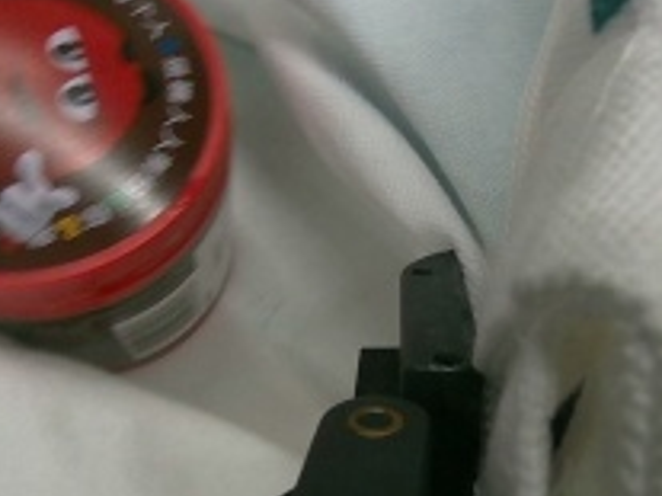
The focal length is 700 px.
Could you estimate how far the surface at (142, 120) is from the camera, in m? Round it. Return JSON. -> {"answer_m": 0.11}
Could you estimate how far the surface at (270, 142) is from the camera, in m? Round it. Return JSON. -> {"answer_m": 0.20}
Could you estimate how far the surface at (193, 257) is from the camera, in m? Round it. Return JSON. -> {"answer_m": 0.13}
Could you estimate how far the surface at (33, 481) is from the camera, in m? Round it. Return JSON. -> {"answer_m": 0.15}
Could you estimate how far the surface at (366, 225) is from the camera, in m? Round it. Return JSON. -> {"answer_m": 0.19}
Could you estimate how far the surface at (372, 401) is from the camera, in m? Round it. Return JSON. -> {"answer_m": 0.08}
